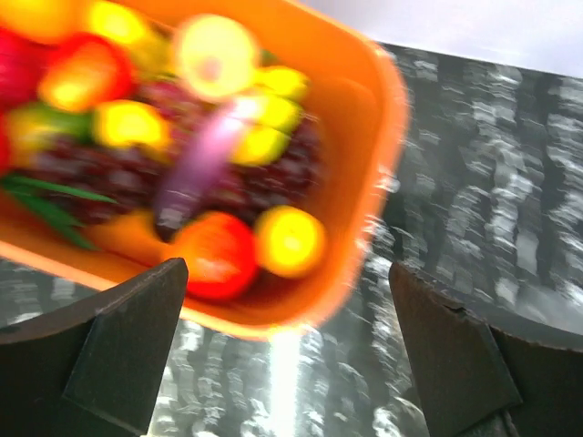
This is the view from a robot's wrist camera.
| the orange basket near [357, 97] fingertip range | 25.5 cm |
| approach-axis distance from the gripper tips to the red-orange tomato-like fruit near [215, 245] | 9.1 cm |
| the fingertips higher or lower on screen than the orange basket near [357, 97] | lower |
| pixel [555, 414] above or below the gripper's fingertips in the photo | below |
